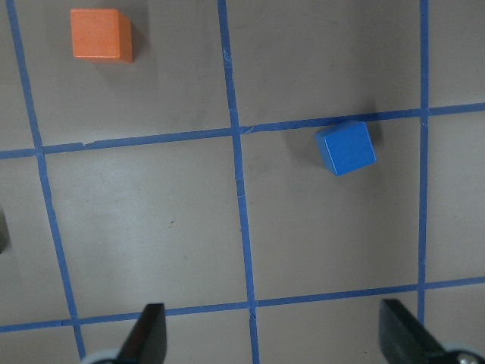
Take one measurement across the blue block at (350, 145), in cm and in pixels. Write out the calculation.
Real size ≈ 6.0 cm
Opposite edges: (321, 156), (369, 138)
Size in the image = √((369 - 321)² + (156 - 138)²) = 51 px
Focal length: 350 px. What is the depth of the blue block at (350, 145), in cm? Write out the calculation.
Distance from the camera = focal length · real size / size in the image = 350 · 6.0 / 51 = 41.2 cm
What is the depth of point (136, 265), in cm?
46.9
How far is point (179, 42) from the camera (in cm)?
41.4
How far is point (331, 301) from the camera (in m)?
0.488
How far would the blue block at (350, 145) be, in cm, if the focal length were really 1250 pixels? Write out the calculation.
Distance from the camera = focal length · real size / size in the image = 1250 · 6.0 / 51 = 147.1 cm
